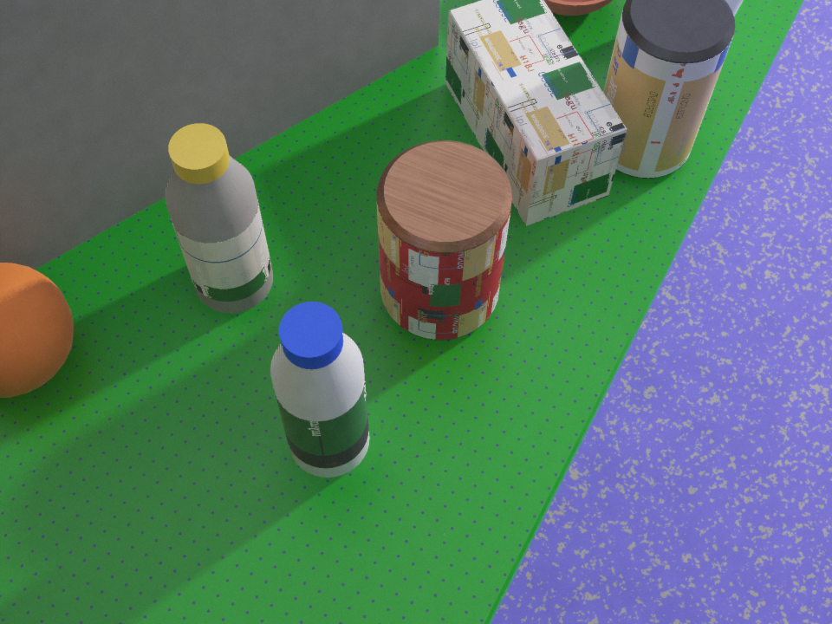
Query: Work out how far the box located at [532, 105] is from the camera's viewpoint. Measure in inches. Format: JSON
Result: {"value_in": 26.6}
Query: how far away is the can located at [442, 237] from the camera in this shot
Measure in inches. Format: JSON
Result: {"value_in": 23.1}
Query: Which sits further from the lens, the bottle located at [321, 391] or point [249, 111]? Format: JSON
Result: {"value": "point [249, 111]"}
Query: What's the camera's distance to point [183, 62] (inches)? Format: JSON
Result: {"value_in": 25.4}
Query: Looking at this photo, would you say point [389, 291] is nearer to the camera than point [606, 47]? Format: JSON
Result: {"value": true}
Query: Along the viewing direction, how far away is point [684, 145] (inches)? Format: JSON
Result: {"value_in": 28.0}
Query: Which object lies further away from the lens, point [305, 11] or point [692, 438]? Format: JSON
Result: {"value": "point [692, 438]"}
